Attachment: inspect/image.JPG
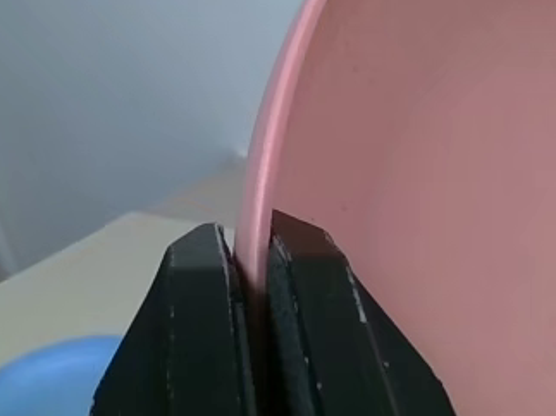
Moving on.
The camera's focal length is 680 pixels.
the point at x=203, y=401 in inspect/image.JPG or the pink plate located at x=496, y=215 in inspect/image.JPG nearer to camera point at x=203, y=401 in inspect/image.JPG
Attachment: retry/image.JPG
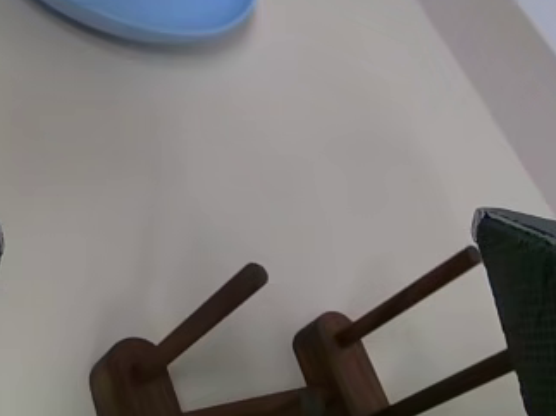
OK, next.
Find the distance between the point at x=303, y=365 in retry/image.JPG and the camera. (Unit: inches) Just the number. 12.3
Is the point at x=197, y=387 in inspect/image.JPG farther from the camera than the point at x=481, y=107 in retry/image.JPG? No.
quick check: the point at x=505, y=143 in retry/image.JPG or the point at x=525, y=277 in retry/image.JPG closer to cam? point at x=525, y=277 in retry/image.JPG
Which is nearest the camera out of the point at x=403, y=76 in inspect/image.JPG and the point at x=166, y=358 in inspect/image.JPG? point at x=166, y=358 in inspect/image.JPG
